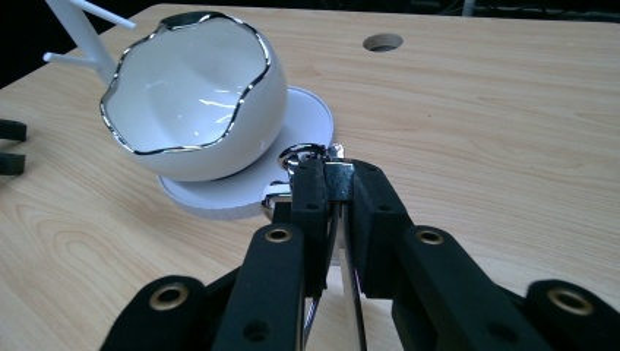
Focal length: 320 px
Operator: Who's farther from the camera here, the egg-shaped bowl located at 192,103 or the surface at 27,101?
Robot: The surface at 27,101
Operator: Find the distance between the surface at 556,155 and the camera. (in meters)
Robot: About 0.239 meters
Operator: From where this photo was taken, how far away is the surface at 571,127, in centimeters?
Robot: About 25.4 centimeters
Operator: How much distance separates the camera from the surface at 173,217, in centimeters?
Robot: About 26.3 centimeters
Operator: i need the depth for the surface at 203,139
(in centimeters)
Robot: About 27.4 centimeters
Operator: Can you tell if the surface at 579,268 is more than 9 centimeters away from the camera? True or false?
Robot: True
